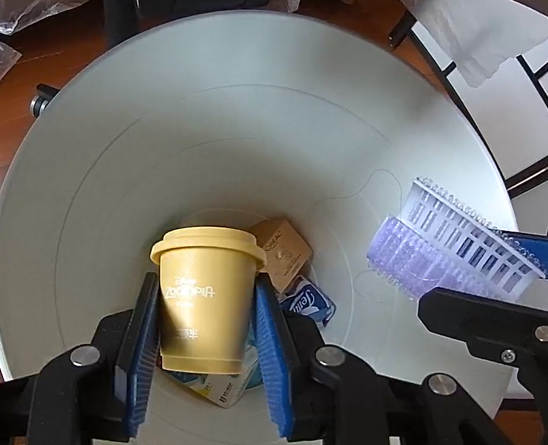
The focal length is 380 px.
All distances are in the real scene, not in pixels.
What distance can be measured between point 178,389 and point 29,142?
224 mm

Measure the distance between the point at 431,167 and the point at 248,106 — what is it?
0.125 metres

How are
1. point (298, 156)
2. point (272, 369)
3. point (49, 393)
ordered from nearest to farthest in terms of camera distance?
point (49, 393) → point (272, 369) → point (298, 156)

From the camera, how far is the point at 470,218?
0.136 meters

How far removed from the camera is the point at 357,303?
0.328m

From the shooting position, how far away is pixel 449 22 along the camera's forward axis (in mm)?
402

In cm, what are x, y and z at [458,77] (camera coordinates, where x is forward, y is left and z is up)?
(114.7, -67.2, 48.7)

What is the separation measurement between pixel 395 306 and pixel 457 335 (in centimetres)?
17.7

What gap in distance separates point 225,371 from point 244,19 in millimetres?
163

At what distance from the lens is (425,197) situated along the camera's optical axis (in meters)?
0.145

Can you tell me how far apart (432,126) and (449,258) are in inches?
4.31

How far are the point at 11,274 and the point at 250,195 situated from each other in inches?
8.93

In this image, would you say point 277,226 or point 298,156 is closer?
point 298,156

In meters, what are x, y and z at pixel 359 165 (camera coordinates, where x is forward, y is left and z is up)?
(0.269, -0.064, 0.040)

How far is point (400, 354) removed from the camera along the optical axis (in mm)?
262

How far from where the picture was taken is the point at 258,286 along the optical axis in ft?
0.366

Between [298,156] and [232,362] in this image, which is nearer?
[232,362]

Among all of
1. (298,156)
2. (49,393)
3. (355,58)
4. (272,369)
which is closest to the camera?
(49,393)

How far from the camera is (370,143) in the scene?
0.815ft

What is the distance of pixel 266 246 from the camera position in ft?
1.156

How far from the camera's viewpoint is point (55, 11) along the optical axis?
1.554 feet

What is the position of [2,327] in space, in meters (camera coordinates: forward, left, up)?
(0.109, 0.098, -0.041)

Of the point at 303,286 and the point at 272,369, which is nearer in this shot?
the point at 272,369
